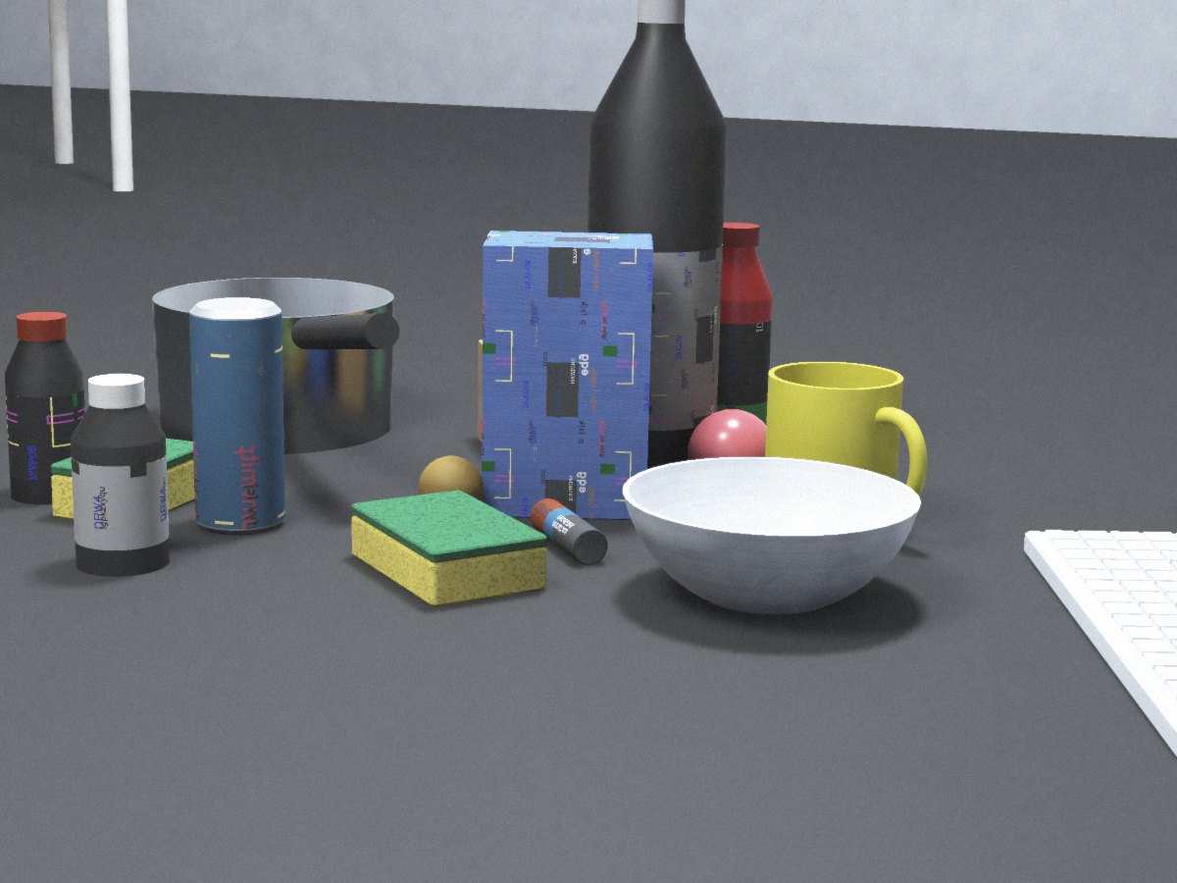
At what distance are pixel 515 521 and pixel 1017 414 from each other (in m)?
0.57

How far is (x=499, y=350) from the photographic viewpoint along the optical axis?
120.4cm

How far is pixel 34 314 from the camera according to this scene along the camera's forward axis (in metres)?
1.24

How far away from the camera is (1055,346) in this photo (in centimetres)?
180.5

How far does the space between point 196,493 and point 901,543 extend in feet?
1.37

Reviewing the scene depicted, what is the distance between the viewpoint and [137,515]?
1.10 m

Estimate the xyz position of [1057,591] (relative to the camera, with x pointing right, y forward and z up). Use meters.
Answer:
(0.256, 1.093, -0.082)

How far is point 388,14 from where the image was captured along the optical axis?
443.3 cm

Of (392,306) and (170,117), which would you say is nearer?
(392,306)

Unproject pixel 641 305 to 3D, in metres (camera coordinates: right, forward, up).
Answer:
(0.032, 1.196, 0.081)

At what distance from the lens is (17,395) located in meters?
1.22

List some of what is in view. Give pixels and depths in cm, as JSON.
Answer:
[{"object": "bowl", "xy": [770, 508], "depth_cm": 115.0}]

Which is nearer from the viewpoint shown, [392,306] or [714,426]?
[714,426]

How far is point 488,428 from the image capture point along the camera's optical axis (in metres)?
1.22

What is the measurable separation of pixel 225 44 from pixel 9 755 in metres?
3.91

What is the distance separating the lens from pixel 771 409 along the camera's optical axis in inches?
47.55

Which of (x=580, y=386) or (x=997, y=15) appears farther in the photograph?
(x=997, y=15)

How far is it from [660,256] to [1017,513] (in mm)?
277
